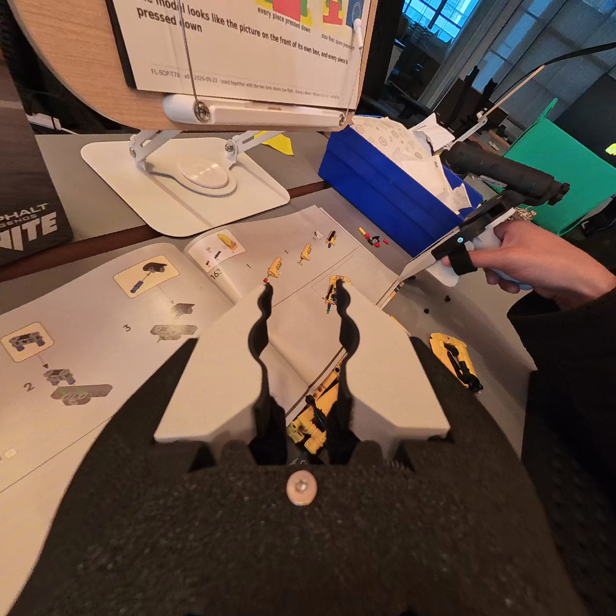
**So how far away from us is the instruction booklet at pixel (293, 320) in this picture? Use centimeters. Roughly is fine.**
27 centimeters

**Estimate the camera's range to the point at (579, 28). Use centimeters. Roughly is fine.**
428 centimeters

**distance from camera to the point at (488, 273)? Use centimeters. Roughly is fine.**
34 centimeters

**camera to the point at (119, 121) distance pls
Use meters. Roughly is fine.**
0.16 meters

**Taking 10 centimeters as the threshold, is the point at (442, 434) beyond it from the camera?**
no

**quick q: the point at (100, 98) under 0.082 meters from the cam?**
no

